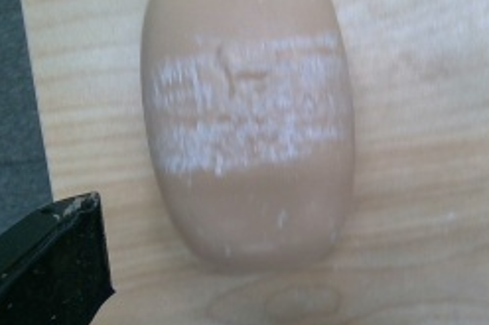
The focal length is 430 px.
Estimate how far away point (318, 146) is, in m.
0.110
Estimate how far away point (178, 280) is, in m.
0.143
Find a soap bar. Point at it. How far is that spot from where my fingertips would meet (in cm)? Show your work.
Where the fingertips would meet: pixel (310, 229), depth ≈ 11.4 cm
Soap bar: pixel (247, 73), depth ≈ 10.8 cm
Ahead = object depth - fingertip depth = 10.8 - 11.4 = -0.6 cm
Right of the fingertips ≈ -1.6 cm
Down from the fingertips ≈ -4.0 cm
Straight-line distance = √(ahead² + right² + down²) = √((-0.6)² + (-1.6)² + (-4.0)²) = 4.3 cm
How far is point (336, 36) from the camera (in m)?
0.111
